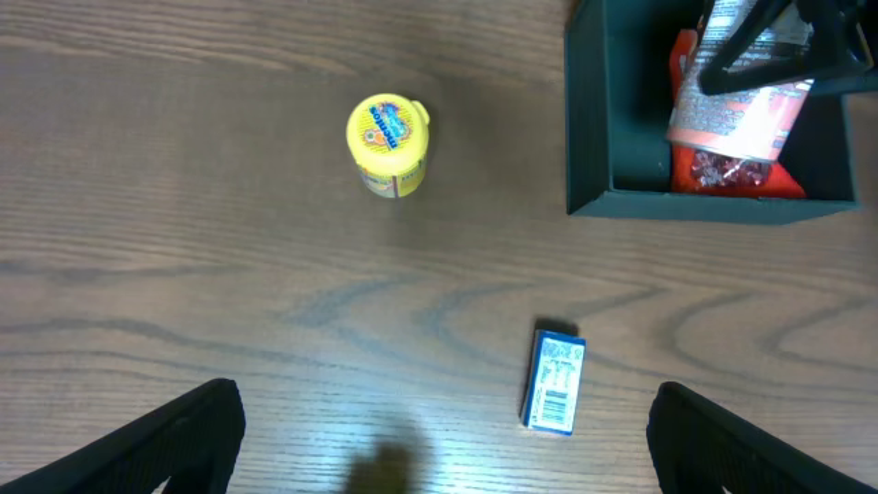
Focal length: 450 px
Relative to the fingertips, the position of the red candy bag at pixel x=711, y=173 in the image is higher.
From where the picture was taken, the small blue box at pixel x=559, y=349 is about 35.5 centimetres away.
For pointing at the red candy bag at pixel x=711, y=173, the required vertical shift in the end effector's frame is down.
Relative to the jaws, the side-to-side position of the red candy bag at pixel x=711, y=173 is 22.4 centimetres to the right.
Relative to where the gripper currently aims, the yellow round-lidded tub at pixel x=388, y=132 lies 3.5 centimetres to the left and 0.9 centimetres up.
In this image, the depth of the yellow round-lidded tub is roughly 30.0 centimetres.
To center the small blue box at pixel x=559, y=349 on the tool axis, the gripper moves 9.4 centimetres to the right and 15.7 centimetres down.
